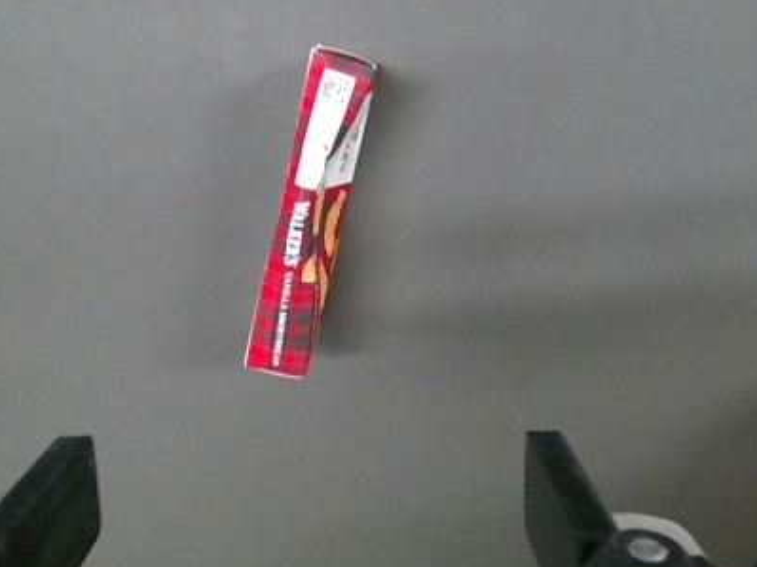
| the red cookie box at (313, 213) from gripper fingertips (mm) | 343 |
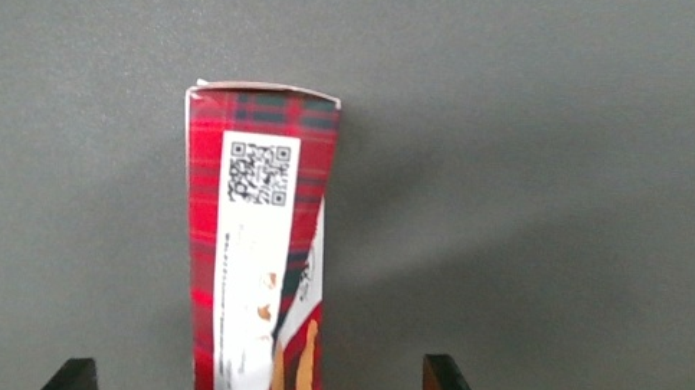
| the box at (264, 304) from gripper fingertips (mm) | 29 |
